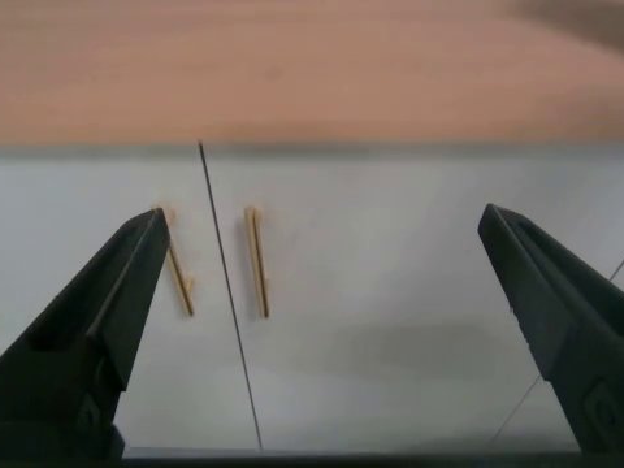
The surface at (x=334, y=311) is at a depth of 18.8 in.
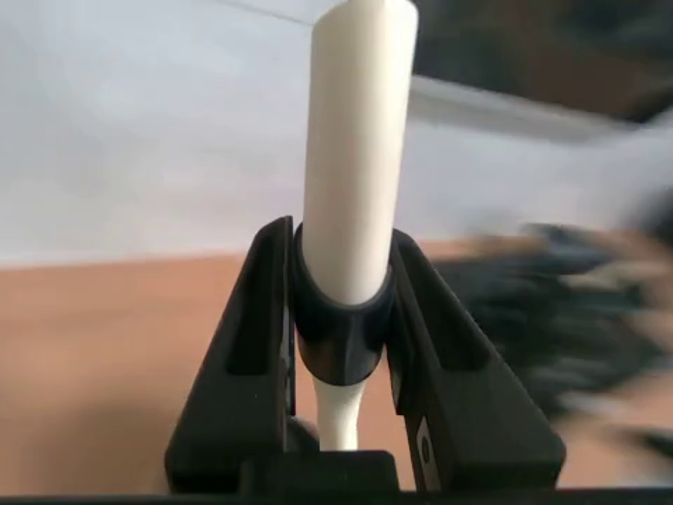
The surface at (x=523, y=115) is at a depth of 32.9 in.
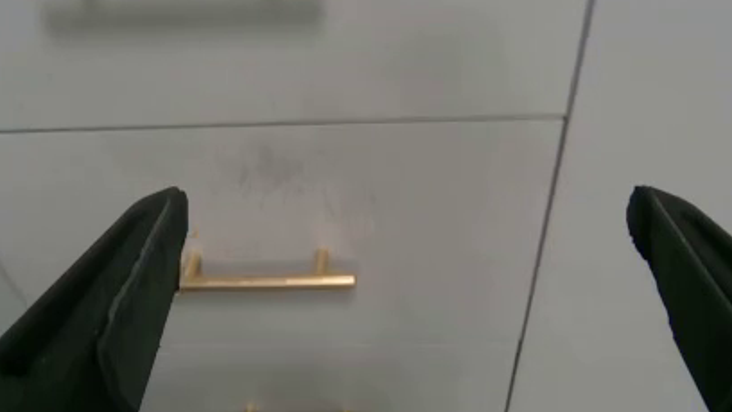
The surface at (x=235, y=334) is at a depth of 17.7 in.
